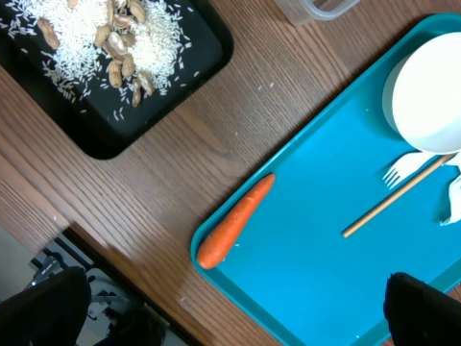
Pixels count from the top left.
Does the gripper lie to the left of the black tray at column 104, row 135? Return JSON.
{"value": false}
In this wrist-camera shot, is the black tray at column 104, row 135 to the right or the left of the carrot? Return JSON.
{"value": "left"}
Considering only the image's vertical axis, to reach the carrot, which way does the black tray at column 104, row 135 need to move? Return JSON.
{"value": "down"}
